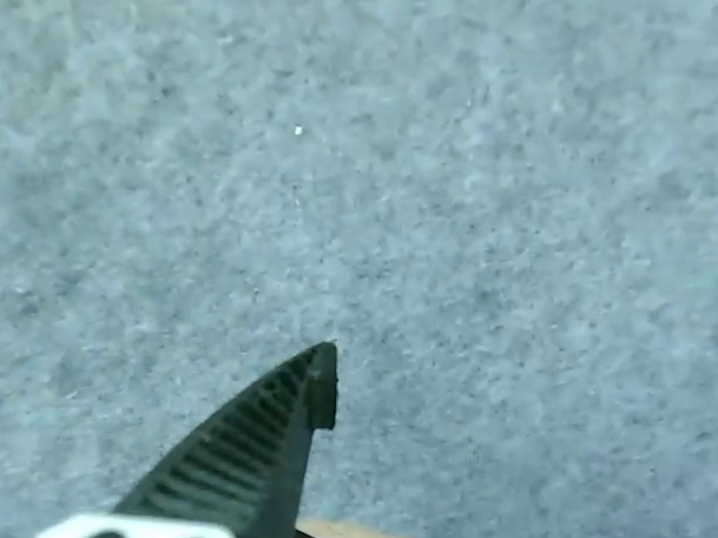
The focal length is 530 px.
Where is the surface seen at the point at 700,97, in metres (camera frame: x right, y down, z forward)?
(0.089, -0.045, 0.136)

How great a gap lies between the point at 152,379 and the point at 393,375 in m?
0.065

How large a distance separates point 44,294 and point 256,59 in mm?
81

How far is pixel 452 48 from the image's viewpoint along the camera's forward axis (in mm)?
131

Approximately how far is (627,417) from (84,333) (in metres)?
0.154

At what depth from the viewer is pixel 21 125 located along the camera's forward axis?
0.130 m

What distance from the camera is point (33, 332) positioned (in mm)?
142

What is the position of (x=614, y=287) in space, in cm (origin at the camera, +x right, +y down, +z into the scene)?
(7.1, 0.5, 14.6)

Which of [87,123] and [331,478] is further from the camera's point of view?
[331,478]

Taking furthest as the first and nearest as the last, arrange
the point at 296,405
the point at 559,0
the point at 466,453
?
the point at 466,453
the point at 559,0
the point at 296,405

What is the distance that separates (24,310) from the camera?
0.140 metres

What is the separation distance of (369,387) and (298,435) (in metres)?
0.046

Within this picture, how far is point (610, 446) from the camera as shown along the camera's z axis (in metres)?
0.156

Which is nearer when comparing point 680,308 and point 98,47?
point 98,47

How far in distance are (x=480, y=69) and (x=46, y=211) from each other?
0.374 ft

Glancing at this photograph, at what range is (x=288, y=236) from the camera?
0.455 ft

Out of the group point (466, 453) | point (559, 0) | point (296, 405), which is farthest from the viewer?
point (466, 453)

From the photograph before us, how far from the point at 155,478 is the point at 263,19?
0.102 meters

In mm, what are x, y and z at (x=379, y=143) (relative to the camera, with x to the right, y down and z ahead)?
(5, -32, 135)

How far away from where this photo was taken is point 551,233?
0.466 feet

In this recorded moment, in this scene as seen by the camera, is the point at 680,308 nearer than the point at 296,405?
No

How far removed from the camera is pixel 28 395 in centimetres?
14.5

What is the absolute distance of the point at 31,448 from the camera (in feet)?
0.486
